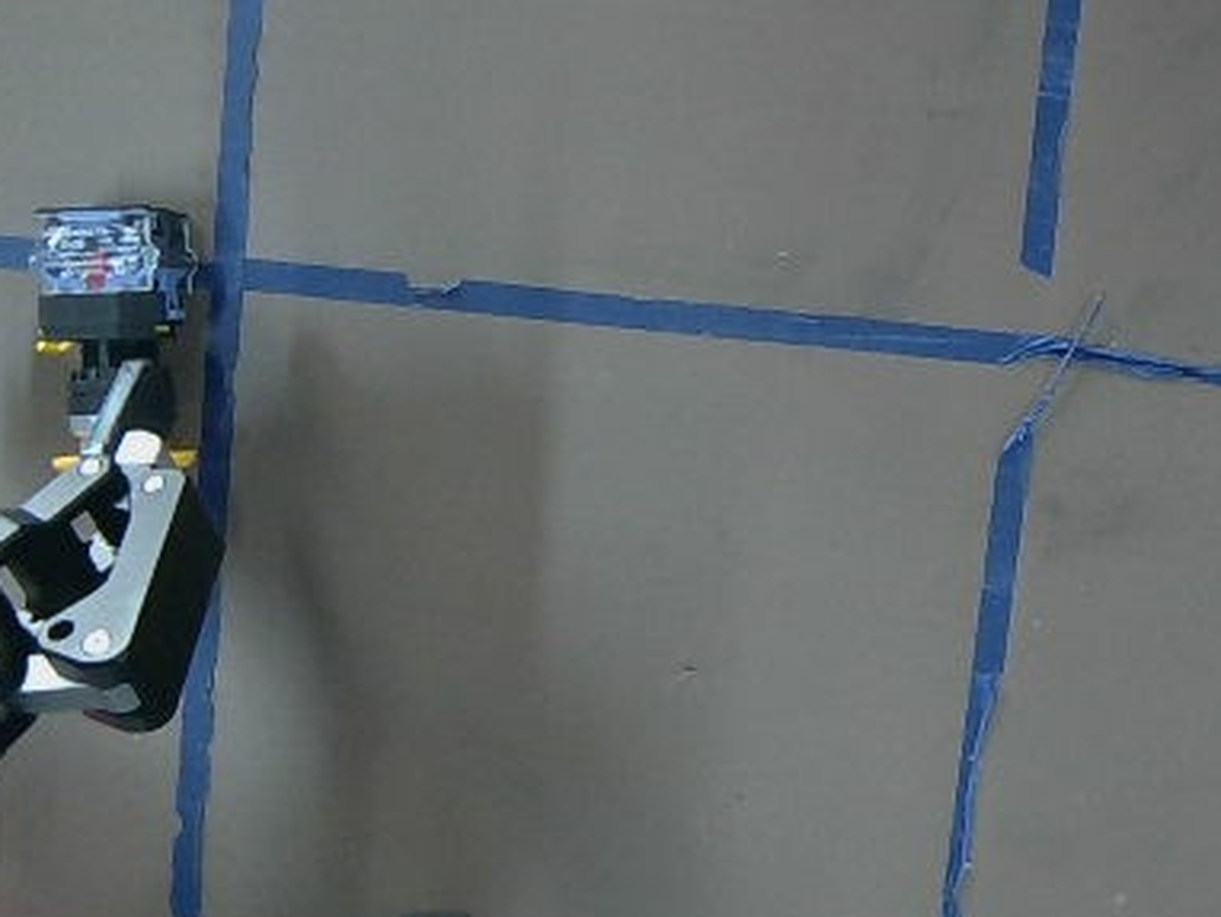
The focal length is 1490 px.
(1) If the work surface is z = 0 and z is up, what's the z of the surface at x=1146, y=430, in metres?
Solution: 0.000 meters
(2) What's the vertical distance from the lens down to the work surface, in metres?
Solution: 0.449 meters
